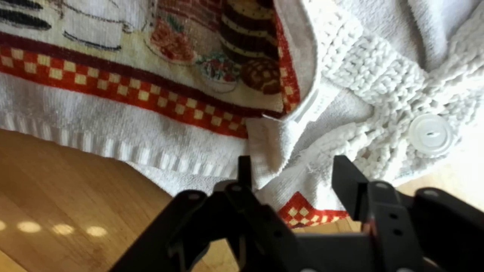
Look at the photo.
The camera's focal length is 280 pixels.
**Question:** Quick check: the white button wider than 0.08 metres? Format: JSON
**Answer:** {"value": false}

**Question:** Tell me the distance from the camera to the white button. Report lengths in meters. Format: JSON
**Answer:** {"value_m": 0.225}

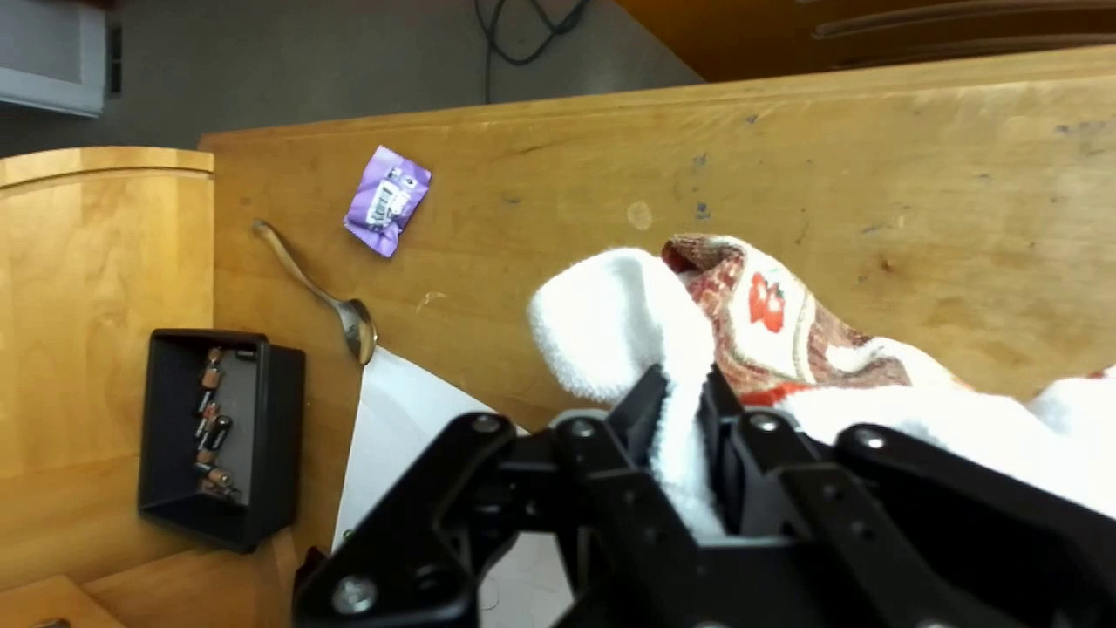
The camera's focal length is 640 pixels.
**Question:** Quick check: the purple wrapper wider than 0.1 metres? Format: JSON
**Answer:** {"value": false}

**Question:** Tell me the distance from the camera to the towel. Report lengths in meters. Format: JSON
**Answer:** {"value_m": 0.168}

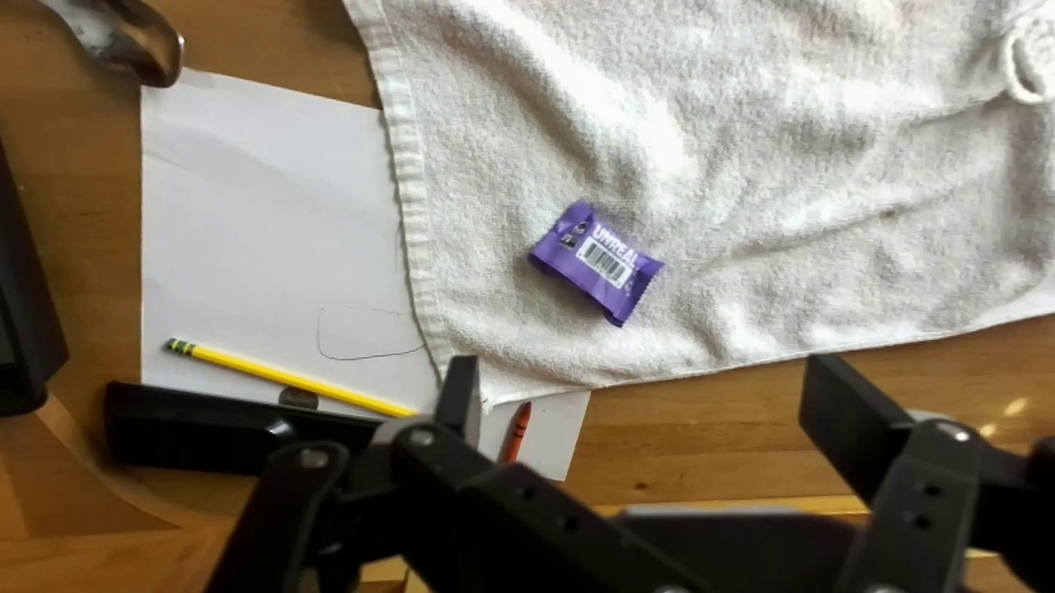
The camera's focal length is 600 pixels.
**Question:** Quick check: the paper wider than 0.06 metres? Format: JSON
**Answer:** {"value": true}

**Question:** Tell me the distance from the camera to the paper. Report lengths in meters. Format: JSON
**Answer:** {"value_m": 0.345}

